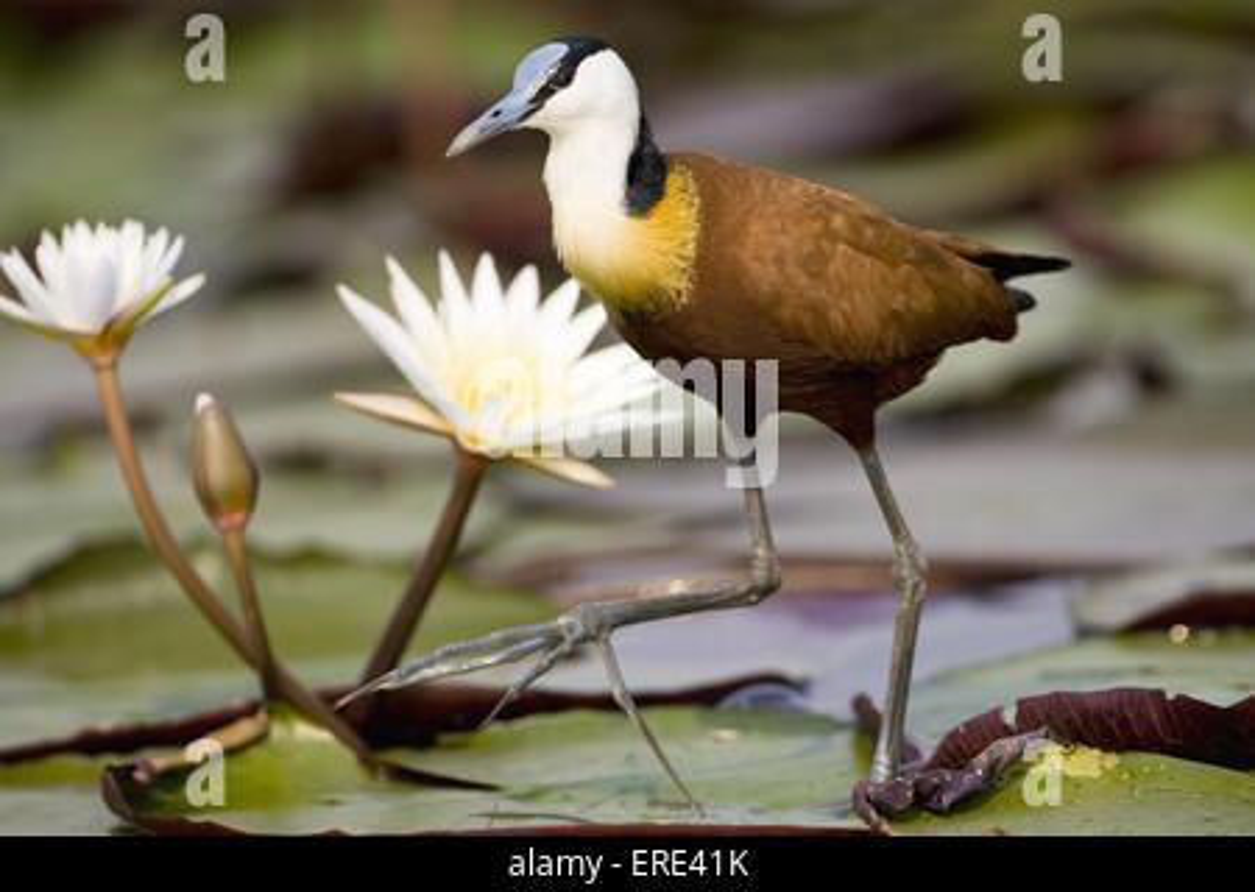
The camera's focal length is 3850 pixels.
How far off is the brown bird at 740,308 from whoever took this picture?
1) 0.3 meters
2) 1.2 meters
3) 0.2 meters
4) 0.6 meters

2

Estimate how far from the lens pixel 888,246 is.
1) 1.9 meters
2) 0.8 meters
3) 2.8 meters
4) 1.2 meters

4

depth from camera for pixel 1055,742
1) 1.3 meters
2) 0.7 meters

1

